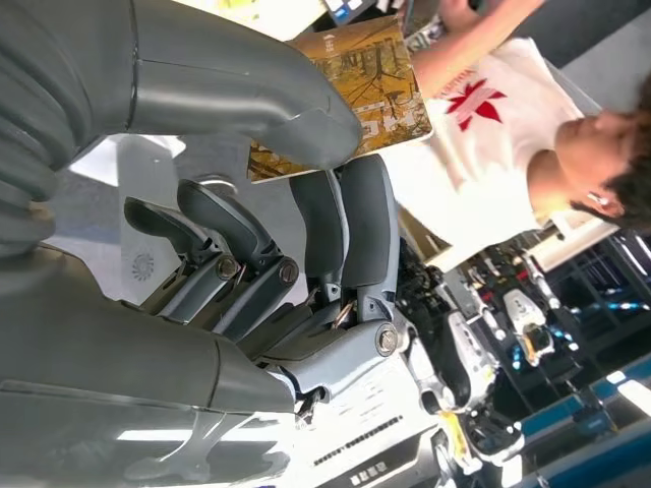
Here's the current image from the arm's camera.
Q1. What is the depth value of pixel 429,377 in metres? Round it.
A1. 1.7 meters

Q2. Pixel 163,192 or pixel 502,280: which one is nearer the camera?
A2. pixel 163,192

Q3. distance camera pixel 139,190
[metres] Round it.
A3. 1.5 meters

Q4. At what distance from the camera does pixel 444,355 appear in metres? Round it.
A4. 1.9 meters

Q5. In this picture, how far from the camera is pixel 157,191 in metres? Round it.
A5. 1.6 meters

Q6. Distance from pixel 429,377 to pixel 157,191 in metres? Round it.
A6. 1.3 meters

